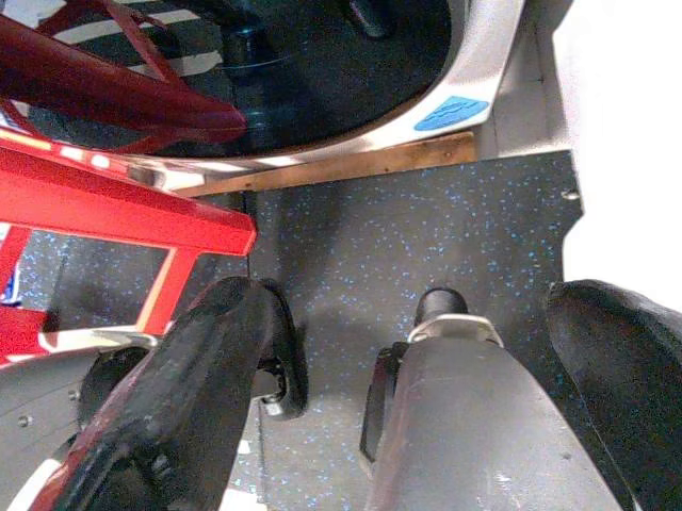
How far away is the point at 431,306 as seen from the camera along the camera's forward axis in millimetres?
562

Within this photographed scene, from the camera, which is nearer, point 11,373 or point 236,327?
point 236,327

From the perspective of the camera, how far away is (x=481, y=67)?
17.79 inches

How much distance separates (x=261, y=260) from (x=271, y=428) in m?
0.25

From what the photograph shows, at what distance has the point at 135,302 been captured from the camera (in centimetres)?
69.8

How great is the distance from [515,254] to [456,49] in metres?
0.30

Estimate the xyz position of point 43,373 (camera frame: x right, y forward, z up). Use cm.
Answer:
(-18.7, 26.8, -7.7)

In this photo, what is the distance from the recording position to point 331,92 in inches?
21.69

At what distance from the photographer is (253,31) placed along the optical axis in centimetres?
57.6

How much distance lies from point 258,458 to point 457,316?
49.7 cm

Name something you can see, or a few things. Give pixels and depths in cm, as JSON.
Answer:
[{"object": "speckled dark floor", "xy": [427, 234], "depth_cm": 58.8}]

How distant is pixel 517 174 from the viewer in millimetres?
564

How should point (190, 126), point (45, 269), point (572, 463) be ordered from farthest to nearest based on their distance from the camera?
point (45, 269) > point (190, 126) > point (572, 463)

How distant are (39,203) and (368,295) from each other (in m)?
0.39

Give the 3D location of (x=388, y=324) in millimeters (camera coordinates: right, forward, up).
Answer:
(66, 598, -102)

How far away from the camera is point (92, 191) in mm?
418

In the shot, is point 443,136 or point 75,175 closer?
point 75,175

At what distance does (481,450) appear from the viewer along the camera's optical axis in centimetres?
11.5
